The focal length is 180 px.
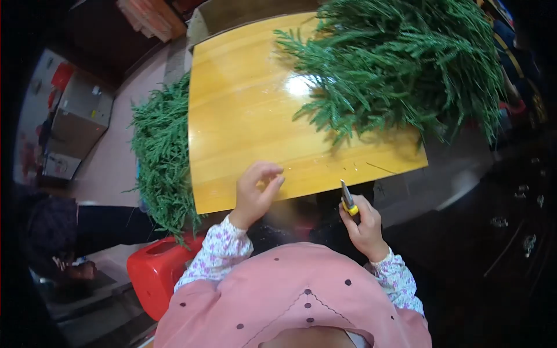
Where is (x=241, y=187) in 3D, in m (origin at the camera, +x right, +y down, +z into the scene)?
(-0.078, 0.017, 0.297)

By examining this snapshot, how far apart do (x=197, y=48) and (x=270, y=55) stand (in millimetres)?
295

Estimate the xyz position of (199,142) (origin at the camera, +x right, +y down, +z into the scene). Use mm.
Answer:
(-221, -87, 407)

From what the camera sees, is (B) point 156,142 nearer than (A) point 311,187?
No

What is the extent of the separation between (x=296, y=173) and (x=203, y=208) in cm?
24.4

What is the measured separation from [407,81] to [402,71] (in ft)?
0.077

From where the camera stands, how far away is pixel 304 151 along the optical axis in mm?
385

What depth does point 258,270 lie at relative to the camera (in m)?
0.263

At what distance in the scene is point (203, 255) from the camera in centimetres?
30.8

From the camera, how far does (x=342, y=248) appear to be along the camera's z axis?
1.346ft

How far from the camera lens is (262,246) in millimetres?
424

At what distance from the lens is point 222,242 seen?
30.5cm

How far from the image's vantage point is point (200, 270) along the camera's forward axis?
0.293 metres

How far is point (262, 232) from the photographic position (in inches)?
17.50

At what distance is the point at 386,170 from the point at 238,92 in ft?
1.335

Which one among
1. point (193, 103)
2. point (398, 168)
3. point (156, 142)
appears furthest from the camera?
point (156, 142)

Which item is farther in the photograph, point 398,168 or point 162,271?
point 162,271

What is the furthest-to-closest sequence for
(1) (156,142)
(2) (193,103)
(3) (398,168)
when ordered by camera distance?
1. (1) (156,142)
2. (2) (193,103)
3. (3) (398,168)

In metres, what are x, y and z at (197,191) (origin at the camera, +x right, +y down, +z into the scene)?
(-0.225, 0.035, 0.404)

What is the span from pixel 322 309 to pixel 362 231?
153 mm

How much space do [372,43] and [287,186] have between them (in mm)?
403

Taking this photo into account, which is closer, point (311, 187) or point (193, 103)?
point (311, 187)

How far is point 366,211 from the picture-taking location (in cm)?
28.7
